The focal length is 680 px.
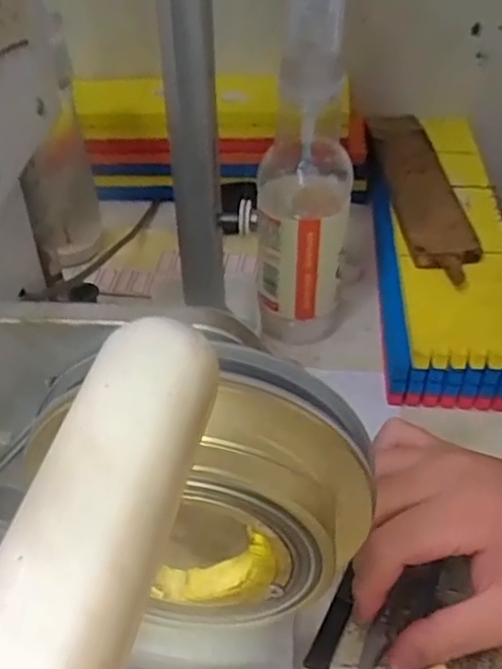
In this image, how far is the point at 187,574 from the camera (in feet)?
0.770

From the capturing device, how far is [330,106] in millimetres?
435

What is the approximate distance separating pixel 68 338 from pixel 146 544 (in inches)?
4.96

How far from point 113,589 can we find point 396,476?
27.1 cm

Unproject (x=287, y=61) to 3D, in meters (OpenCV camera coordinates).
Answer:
(0.020, -0.159, 0.429)

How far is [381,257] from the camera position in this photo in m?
0.532

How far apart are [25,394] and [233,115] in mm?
443

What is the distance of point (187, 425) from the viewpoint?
11.9 centimetres

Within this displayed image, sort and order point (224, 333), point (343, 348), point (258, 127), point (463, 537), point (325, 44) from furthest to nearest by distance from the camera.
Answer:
point (258, 127) → point (343, 348) → point (325, 44) → point (463, 537) → point (224, 333)

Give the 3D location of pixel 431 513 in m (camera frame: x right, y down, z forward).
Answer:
(0.086, 0.086, 0.323)

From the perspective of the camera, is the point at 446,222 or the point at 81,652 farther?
the point at 446,222

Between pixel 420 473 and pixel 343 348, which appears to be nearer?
pixel 420 473

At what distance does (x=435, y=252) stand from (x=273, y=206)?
0.416 ft

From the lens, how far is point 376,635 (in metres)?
0.342

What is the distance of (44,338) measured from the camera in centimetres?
21.7

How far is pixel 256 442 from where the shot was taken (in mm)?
203

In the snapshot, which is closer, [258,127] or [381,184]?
[381,184]

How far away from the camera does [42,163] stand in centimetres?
42.8

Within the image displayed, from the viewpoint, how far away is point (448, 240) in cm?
51.3

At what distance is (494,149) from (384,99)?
115 mm

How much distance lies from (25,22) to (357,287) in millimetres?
332

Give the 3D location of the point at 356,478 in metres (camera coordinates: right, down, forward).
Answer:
(0.034, 0.047, 0.218)

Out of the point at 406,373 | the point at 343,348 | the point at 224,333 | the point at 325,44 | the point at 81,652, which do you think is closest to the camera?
the point at 81,652
